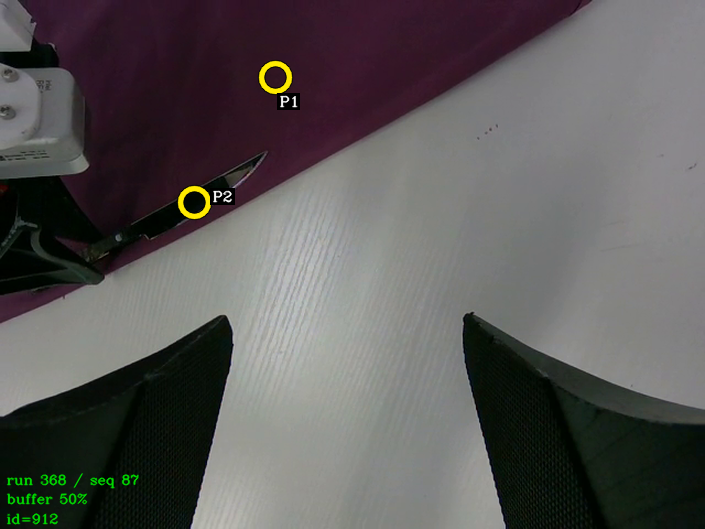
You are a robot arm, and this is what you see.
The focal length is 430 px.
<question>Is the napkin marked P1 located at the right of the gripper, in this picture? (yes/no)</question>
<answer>No</answer>
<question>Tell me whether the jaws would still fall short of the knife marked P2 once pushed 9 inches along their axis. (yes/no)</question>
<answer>No</answer>
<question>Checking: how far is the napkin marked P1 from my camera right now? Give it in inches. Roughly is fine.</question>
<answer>Around 11 inches</answer>
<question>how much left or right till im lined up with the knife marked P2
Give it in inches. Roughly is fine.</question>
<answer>4 inches to the left</answer>
